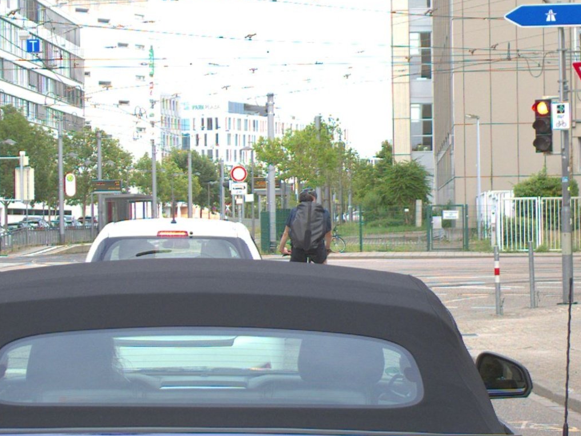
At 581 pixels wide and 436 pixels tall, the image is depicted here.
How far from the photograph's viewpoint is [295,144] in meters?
77.2

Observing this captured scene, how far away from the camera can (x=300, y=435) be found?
414cm

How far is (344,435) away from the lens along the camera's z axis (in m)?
4.18

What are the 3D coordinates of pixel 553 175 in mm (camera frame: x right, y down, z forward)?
(9947, -1580, 74325)

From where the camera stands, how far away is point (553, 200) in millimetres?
73995

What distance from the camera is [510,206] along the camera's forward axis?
71.1 m

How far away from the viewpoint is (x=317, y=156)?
76655 millimetres

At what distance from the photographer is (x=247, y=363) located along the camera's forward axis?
4450 millimetres

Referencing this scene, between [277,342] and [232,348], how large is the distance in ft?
0.37

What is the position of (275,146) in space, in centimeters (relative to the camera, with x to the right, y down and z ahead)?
(-60, -283, 7792)

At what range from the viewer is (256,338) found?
4490 millimetres

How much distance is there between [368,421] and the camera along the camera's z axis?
440 centimetres

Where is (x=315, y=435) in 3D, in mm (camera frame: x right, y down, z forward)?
(52, 462, 4178)
